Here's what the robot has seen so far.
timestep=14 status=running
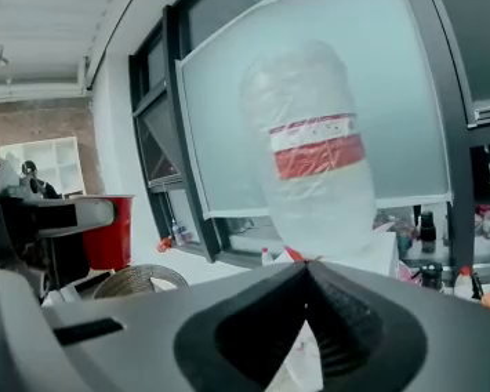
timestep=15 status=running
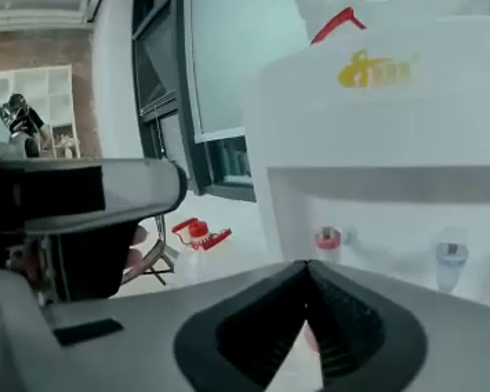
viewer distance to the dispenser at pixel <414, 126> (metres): 0.11
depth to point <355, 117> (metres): 0.14
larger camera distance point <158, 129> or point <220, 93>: point <158, 129>
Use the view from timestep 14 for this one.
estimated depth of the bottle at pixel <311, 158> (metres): 0.35
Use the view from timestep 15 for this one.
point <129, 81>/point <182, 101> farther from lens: point <129, 81>
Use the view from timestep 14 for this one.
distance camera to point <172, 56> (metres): 1.53
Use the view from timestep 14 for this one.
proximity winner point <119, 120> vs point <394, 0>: point <394, 0>
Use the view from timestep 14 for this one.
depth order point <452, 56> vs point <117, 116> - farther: point <117, 116>
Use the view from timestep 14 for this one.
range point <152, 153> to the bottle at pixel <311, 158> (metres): 2.29
